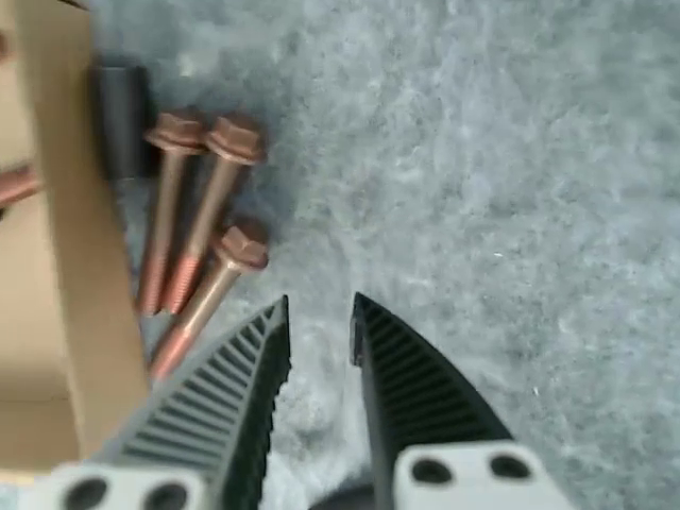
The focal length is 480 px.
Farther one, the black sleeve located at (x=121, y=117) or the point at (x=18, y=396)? The point at (x=18, y=396).
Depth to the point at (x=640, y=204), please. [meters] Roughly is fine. ~0.15 m.
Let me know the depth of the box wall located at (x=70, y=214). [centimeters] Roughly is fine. ~16 cm.
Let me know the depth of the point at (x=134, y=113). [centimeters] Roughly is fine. ~17 cm.
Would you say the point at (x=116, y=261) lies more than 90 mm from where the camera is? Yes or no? Yes.
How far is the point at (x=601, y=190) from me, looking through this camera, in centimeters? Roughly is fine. ~15 cm.
